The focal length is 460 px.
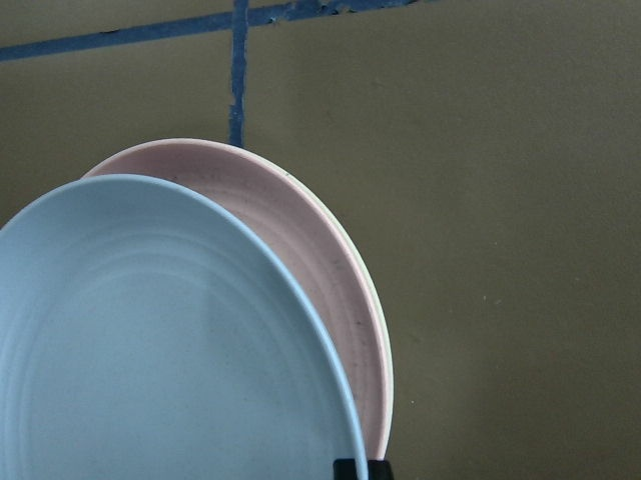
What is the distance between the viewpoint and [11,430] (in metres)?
0.22

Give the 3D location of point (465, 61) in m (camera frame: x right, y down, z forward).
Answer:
(0.067, -0.083, 0.215)

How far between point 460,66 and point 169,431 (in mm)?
211

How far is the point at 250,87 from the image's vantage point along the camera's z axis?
0.26 meters

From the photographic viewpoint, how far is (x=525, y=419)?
207 mm

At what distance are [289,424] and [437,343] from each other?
8.1cm

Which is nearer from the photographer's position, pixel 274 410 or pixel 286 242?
pixel 274 410

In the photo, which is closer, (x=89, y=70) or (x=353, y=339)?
(x=353, y=339)

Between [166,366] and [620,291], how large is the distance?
0.20 metres

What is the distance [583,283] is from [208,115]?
0.21m

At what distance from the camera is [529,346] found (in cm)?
20.6

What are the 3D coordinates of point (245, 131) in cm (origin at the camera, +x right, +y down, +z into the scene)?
(-4.2, -6.0, 25.8)

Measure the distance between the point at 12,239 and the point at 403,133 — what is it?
0.19m

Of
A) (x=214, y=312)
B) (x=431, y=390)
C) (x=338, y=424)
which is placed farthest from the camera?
(x=431, y=390)

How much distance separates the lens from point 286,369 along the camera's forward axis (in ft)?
0.60

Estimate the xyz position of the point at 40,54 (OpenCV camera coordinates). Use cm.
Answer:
(-19.4, -12.7, 31.7)

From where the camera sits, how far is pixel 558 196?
202mm

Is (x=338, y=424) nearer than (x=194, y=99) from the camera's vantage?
Yes

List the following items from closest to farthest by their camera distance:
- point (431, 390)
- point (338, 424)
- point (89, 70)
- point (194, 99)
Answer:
1. point (338, 424)
2. point (431, 390)
3. point (194, 99)
4. point (89, 70)

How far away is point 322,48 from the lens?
0.24m

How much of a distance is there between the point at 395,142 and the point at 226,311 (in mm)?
114

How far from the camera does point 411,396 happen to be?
0.736 ft

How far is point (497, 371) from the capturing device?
21.1 cm
